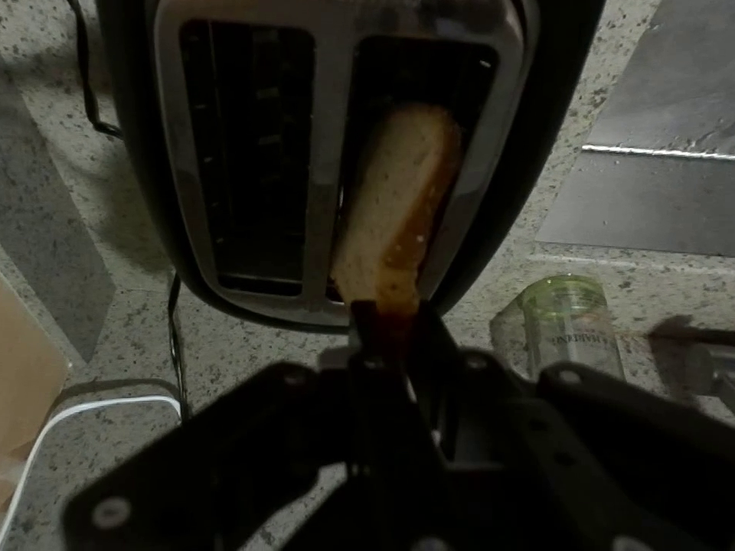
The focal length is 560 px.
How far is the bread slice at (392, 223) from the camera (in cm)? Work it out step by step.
True size ≈ 5.7 cm
Opposite edges: (370, 300), (428, 105)
Size in pixels = sqrt((428 - 370)^2 + (300 - 105)^2) = 203 px
Depth = focal length * true size / size in pixels = 560 * 5.7 / 203 = 15.7 cm
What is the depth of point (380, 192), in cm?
16.5
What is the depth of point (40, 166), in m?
0.498
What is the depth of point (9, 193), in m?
0.460
